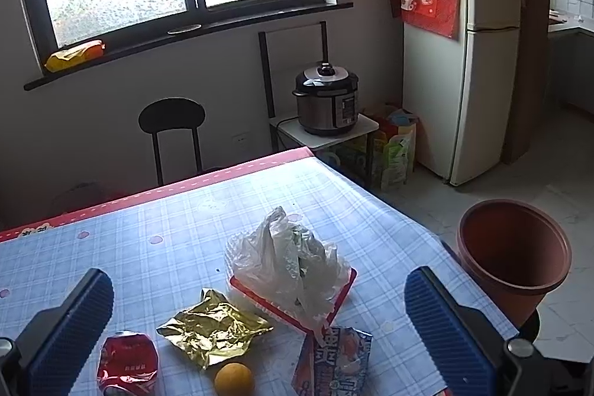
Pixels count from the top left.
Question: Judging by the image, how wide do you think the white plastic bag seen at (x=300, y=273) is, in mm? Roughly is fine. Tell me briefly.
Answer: Around 98 millimetres across.

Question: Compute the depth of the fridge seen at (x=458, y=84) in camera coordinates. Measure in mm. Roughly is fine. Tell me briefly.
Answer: It's about 1525 millimetres away.

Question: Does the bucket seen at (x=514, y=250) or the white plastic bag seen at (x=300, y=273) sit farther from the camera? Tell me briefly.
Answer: The bucket is farther.

